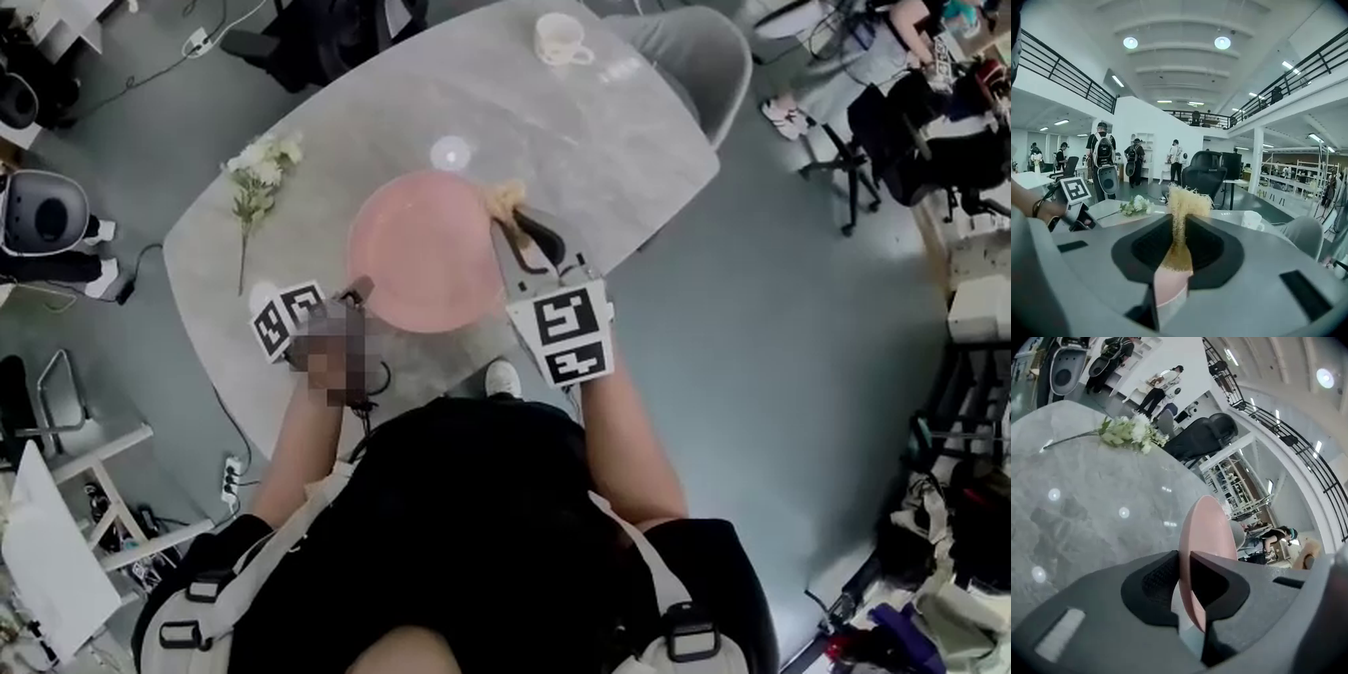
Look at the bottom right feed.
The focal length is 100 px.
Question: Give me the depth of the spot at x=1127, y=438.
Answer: Roughly 23.5 cm from the viewpoint.

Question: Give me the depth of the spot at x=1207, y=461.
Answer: Roughly 343.9 cm from the viewpoint.

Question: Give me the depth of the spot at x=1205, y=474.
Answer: Roughly 394.9 cm from the viewpoint.

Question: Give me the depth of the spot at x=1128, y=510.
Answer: Roughly 20.9 cm from the viewpoint.

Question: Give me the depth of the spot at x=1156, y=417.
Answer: Roughly 233.5 cm from the viewpoint.

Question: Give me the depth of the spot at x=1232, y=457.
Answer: Roughly 339.0 cm from the viewpoint.

